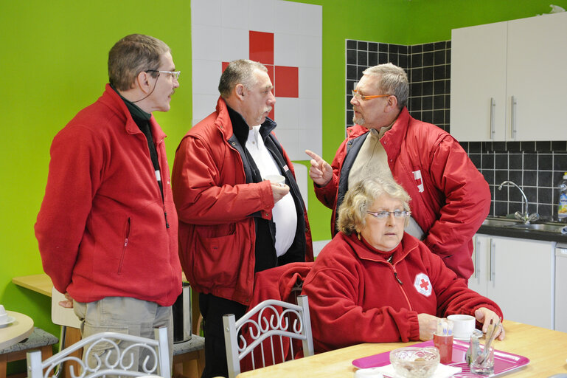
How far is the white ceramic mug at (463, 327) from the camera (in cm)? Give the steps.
Opposite edges: (446, 318), (475, 318)
Real size ≈ 9.0 cm
Apparent size = 475 − 446 = 29 px
Focal length ≈ 620 px
Depth = focal length × real size ÷ apparent size = 620 × 9.0 ÷ 29 = 192.4 cm
